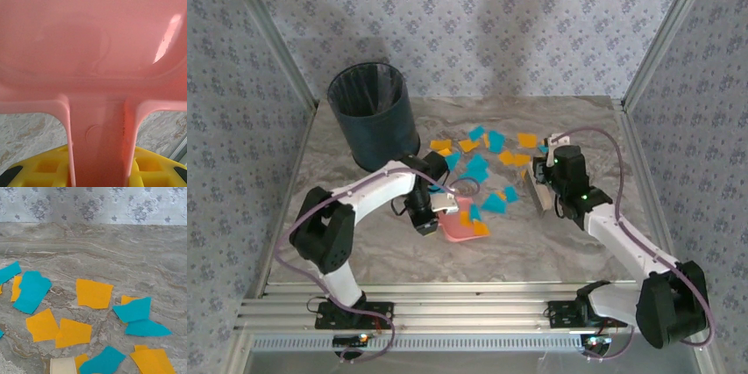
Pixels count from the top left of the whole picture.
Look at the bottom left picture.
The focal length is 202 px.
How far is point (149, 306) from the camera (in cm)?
32.6
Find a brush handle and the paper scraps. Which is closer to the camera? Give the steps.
Brush handle: at (65, 367), depth: about 10.3 cm
Paper scraps: at (41, 326), depth: about 32.5 cm
Compare the depths: 10.3 < 32.5
Closer: brush handle
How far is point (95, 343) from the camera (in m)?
0.301
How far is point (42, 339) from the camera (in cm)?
31.1
